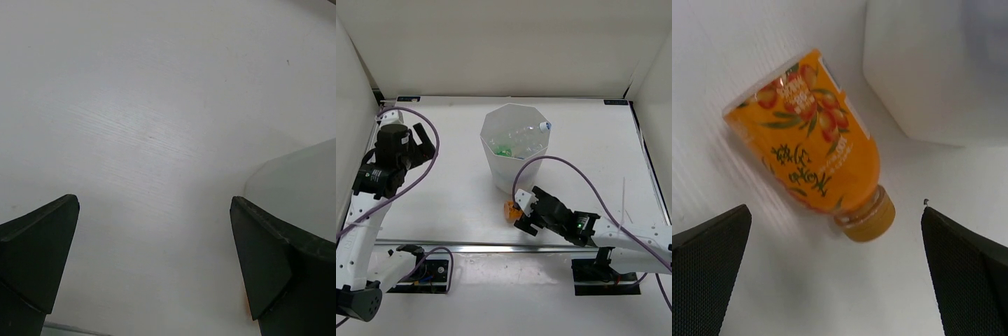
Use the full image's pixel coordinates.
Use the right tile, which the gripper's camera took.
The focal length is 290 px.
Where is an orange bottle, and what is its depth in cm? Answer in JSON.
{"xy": [813, 158], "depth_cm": 14.0}
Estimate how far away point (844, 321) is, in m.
0.212
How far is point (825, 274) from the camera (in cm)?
20.8
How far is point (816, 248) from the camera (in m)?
0.206
